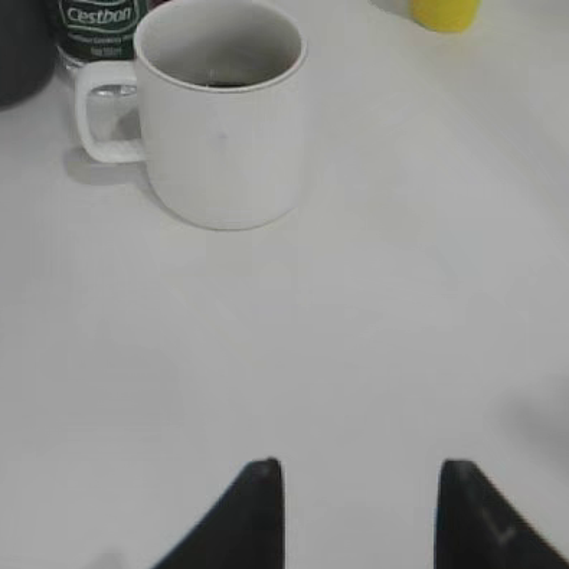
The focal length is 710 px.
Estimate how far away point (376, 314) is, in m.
0.353
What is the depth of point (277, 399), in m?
0.318
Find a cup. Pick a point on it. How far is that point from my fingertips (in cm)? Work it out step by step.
Where the fingertips would meet: at (360, 530), depth ≈ 12.0 cm
Cup: at (215, 72), depth ≈ 38.9 cm
Ahead = object depth - fingertip depth = 38.9 - 12.0 = 26.9 cm
Right of the fingertips ≈ -7.3 cm
Down from the fingertips ≈ -17.1 cm
Total distance = √(ahead² + right² + down²) = √(26.9² + (-7.3)² + (-17.1)²) = 32.7 cm
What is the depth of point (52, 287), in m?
0.346
